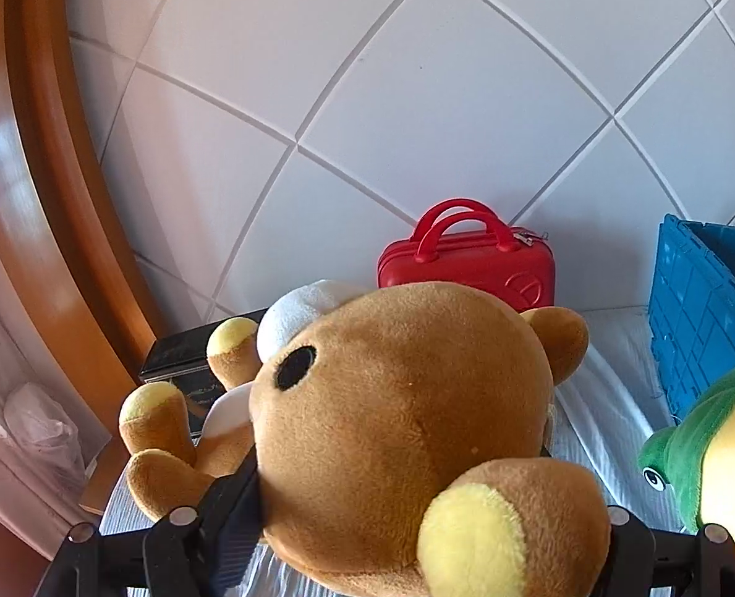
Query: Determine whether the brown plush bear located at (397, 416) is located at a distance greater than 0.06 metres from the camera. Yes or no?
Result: yes
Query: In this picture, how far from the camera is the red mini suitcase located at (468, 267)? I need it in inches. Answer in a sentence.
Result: The distance between the lens and the red mini suitcase located at (468, 267) is 22.5 inches.
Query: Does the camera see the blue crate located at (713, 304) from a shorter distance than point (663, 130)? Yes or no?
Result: yes
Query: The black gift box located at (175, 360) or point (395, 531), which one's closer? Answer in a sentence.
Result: Of the black gift box located at (175, 360) and point (395, 531), the one nearer the lens is point (395, 531).
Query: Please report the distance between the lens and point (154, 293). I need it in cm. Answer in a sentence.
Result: Point (154, 293) has a depth from the camera of 86.1 centimetres.
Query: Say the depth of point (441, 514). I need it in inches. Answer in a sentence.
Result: Along the camera's viewing axis, point (441, 514) is 2.6 inches out.
